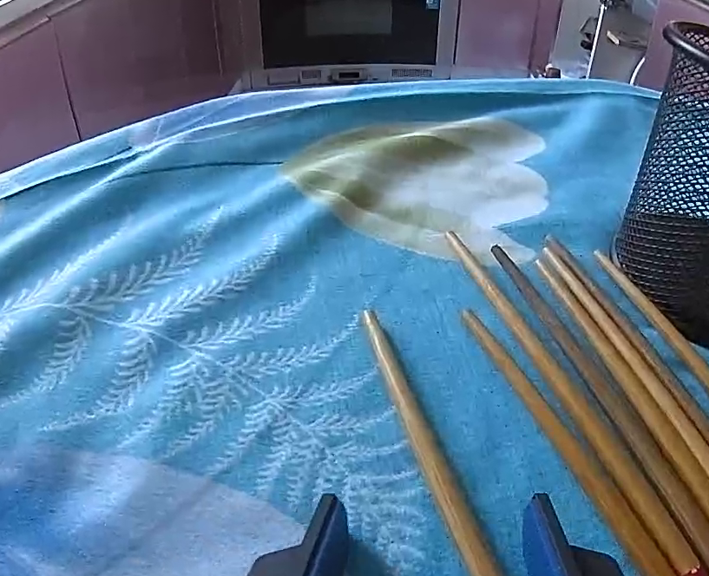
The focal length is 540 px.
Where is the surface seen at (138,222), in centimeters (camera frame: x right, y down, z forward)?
(-9.4, -3.1, 21.8)

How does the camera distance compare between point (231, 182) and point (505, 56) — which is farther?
point (505, 56)

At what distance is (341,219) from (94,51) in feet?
3.548

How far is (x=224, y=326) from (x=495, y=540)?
107 millimetres

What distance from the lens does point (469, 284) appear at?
0.183 metres

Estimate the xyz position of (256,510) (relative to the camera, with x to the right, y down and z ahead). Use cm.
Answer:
(-2.6, 5.4, 12.3)

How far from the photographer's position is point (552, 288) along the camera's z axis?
0.586ft

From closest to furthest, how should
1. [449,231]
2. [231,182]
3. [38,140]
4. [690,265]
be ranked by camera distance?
[690,265]
[449,231]
[231,182]
[38,140]

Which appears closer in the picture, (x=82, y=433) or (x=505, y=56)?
(x=82, y=433)

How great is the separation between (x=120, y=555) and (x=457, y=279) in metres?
0.138

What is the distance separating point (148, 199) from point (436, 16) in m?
2.165

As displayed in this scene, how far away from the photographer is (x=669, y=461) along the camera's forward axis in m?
0.124

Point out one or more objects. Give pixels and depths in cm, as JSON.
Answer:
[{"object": "blue leaf-patterned cloth", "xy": [100, 336], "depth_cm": 17.2}]

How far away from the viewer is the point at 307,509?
0.404 feet

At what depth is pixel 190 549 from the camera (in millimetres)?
115

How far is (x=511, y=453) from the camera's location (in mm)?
132

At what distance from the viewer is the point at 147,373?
15.9cm

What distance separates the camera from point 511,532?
115 mm
